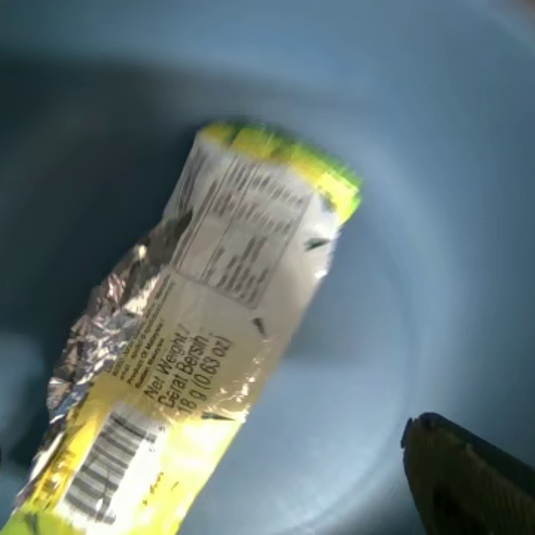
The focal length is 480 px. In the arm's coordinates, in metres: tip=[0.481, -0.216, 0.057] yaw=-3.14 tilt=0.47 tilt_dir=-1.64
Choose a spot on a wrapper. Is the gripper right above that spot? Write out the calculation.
Wrapper: pixel (185, 327)
Spot straight below the gripper: (192, 409)
Offset right in the picture ≈ -0.002 m
Offset up in the picture ≈ 0.020 m
Picture right, in the arm's axes = (cos(yaw), sin(yaw)) = (cos(-3.14), sin(-3.14)) = (-1.000, -0.002)
Picture up, in the arm's axes = (-sin(yaw), cos(yaw)) = (0.002, -1.000)
Move = offset right × picture right + offset up × picture up = -0.002 × (-1.000, -0.002) + 0.020 × (0.002, -1.000) = (0.002, -0.020) m
Target = tip + move = (0.481, -0.216) + (0.002, -0.020) = (0.483, -0.236) m
Distance to move = √(0.002² + (-0.020)²) = 0.02010 m
Lined up (within 0.02 m)? 0.02010 ≥ 0.02, so no
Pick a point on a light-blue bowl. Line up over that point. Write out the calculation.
Light-blue bowl: pixel (488, 320)
Spot straight below the gripper: (192, 409)
Offset right in the picture ≈ 0.083 m
Offset up in the picture ≈ 0.021 m
Picture right, in the arm's axes = (cos(yaw), sin(yaw)) = (cos(-3.14), sin(-3.14)) = (-1.000, -0.002)
Picture up, in the arm's axes = (-sin(yaw), cos(yaw)) = (0.002, -1.000)
Move = offset right × picture right + offset up × picture up = 0.083 × (-1.000, -0.002) + 0.021 × (0.002, -1.000) = (-0.083, -0.021) m
Target = tip + move = (0.481, -0.216) + (-0.083, -0.021) = (0.398, -0.237) m
Distance to move = √((-0.083)² + (-0.021)²) = 0.086 m
Lined up already (within 0.02 m)? 0.086 ≥ 0.02, so no
